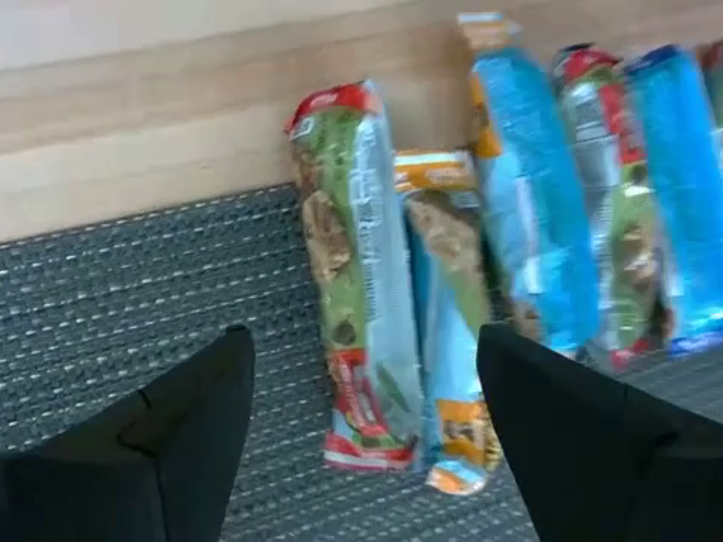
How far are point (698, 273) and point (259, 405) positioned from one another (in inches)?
7.15

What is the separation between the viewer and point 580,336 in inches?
7.31

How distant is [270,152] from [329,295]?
58mm

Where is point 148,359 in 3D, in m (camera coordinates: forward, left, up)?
(0.166, 0.074, -0.031)

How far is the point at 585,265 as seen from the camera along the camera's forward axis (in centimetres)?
18.2

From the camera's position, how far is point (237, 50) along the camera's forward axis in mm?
167

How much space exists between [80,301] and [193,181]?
0.182ft

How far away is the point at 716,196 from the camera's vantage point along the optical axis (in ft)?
0.645

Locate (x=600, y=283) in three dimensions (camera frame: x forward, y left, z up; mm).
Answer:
(197, -93, -5)

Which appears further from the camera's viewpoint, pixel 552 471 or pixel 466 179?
pixel 466 179

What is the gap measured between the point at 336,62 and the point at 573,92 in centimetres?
8.6

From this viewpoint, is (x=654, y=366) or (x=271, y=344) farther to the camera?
(x=654, y=366)

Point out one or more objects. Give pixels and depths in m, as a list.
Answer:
- green-and-red bar [354, 279]: 0.156 m

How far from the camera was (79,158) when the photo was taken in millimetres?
154

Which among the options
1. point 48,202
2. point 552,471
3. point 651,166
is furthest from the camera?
point 651,166

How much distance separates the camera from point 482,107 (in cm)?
17.7

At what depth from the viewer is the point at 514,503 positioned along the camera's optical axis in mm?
217

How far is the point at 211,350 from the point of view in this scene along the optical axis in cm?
8.8
